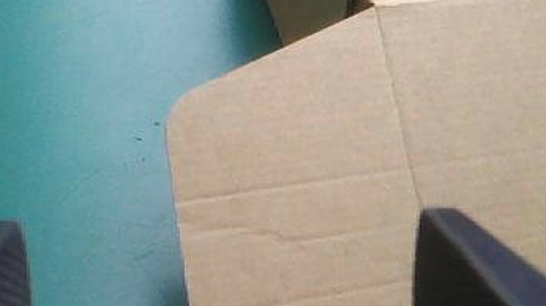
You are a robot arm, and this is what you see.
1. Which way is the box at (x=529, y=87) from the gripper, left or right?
Right.
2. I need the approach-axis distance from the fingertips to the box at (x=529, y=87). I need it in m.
0.156 m.
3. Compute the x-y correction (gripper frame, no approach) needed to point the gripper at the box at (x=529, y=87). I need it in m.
Right: 0.112 m / down: 0.034 m.
